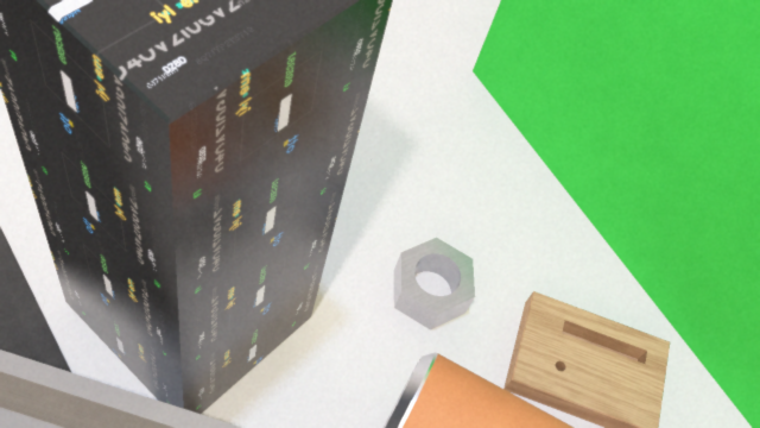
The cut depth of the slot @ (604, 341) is 10 millimetres.
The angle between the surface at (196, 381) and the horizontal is 90 degrees.
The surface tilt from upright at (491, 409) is 73 degrees.
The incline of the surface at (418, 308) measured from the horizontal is 89 degrees.
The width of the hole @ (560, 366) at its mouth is 5 millimetres.
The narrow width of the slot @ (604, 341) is 7 millimetres.
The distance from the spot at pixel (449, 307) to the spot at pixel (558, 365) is 54 millimetres.
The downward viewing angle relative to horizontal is 57 degrees.
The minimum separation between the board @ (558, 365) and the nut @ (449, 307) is 25 millimetres.
